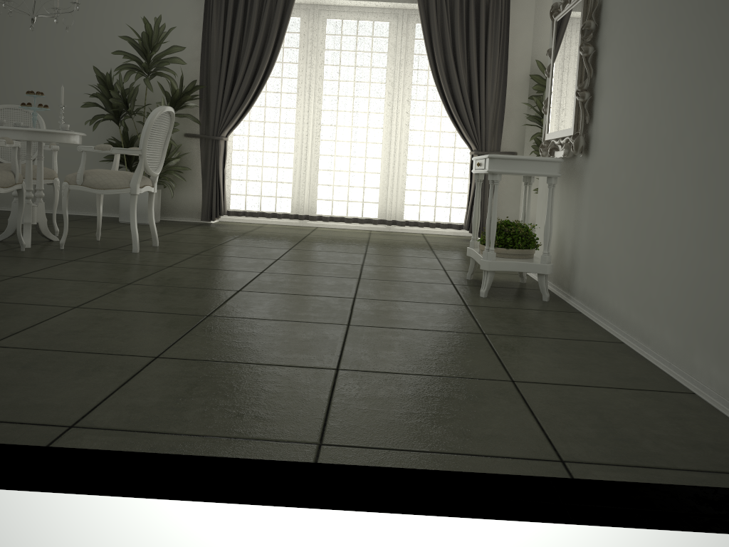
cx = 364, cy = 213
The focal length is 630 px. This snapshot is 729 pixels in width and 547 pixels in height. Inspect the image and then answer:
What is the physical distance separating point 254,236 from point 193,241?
0.76 metres

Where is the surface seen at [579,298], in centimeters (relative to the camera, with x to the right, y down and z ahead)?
(117, 46, 343)

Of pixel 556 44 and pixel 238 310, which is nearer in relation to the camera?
pixel 238 310

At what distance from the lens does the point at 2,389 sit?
176cm

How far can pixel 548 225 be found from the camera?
3.50 meters

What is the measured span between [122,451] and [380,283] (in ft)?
7.45

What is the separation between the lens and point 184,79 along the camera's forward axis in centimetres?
690

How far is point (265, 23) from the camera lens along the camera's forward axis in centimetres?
659

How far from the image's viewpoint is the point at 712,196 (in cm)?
210

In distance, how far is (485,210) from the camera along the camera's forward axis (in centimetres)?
666

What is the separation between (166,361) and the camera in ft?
6.86

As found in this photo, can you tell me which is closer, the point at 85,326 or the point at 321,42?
the point at 85,326

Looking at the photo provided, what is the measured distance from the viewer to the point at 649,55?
2683 millimetres

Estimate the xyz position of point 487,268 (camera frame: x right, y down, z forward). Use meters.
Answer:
(0.69, 0.30, 3.51)

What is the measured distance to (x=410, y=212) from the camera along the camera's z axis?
270 inches

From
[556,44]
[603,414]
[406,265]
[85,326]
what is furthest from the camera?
[406,265]

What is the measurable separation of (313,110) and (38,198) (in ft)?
10.0

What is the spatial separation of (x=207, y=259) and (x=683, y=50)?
10.3 ft

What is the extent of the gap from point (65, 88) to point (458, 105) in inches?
170

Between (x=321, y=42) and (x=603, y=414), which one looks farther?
(x=321, y=42)

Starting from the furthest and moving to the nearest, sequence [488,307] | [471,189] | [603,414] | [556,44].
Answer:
[471,189] > [556,44] > [488,307] > [603,414]

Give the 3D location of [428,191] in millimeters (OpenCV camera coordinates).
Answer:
(697, -250, 6878)

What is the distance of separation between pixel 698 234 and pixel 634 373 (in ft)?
1.78
